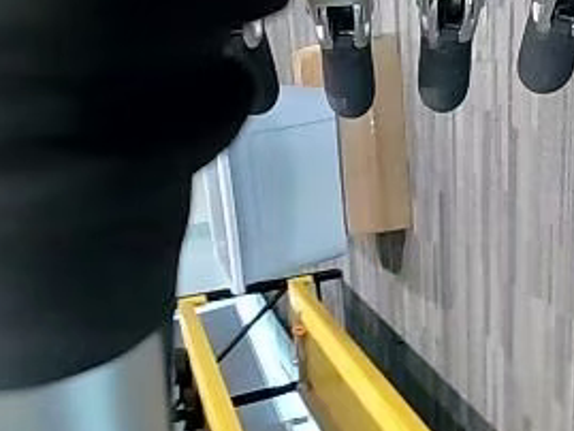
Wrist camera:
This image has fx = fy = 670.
**Between the spot at (73,62) and the spot at (502,346), what's the distance?
(a) 475 mm
(b) 1665 mm
(c) 722 mm
(d) 1096 mm**
d

**Depth to the spot at (513,114), please.
(a) 915 mm
(b) 639 mm
(c) 446 mm**
a

**How far away from the viewer does the spot at (216,28) sit?
(a) 303 mm
(b) 61 mm
(c) 104 mm
(d) 178 mm**
b

**how far the spot at (498,169) from the spot at (144,363)
(a) 3294 mm
(b) 6059 mm
(c) 1791 mm
(d) 973 mm**
d

